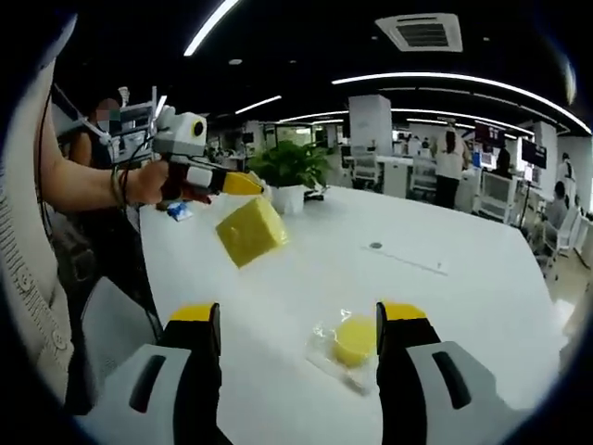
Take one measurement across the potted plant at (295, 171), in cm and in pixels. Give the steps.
Physical size ≈ 28.2 cm
Edges: (271, 187), (324, 153)
Size in pixels = √((324 - 271)² + (187 - 153)²) = 63 px
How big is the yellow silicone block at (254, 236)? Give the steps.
Physical size ≈ 6.9 cm
Edges: (239, 207), (263, 253)
Size in pixels = √((263 - 239)² + (253 - 207)²) = 52 px
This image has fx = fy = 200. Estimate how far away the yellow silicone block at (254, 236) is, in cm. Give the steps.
Depth = focal length × physical size / size in pixels = 200 × 6.9 / 52 = 26.5 cm
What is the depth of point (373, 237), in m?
0.627
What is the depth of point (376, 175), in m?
3.067
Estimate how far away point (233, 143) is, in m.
5.569
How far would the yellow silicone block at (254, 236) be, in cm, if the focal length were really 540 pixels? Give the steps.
Depth = focal length × physical size / size in pixels = 540 × 6.9 / 52 = 71.7 cm
